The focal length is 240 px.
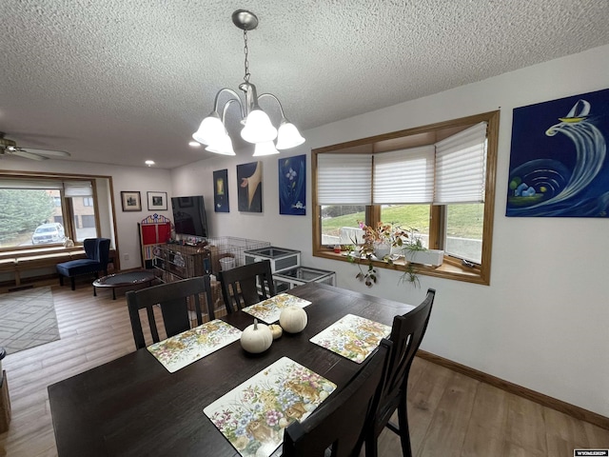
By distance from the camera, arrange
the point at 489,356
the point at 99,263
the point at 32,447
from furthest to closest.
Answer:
the point at 99,263, the point at 489,356, the point at 32,447

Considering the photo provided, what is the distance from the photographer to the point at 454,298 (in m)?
2.07

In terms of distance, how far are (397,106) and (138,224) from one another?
5.42 metres

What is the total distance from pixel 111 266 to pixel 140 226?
0.99 meters

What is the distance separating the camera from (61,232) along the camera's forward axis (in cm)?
493

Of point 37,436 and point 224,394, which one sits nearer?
point 224,394

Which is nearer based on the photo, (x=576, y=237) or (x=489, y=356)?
(x=576, y=237)

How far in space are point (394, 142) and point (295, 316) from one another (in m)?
1.97

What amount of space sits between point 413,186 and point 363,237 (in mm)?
738

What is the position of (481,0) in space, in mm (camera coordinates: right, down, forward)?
(810, -1040, 1106)

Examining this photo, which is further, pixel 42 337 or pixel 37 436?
pixel 42 337

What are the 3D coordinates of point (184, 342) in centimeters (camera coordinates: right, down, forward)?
(-60, 56, 120)

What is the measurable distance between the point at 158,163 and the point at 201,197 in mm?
1444

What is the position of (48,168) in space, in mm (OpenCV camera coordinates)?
(-4512, -1046, 4266)

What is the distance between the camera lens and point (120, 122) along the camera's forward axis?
8.38 ft

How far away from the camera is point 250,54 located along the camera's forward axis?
4.80 feet

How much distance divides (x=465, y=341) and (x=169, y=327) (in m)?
2.24

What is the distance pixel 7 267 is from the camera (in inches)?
160

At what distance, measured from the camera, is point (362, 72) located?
1.70 metres

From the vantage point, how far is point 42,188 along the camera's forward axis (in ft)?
15.4

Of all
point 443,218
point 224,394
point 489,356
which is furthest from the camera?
point 443,218

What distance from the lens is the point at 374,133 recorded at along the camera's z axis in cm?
240

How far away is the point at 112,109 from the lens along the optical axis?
7.34 feet
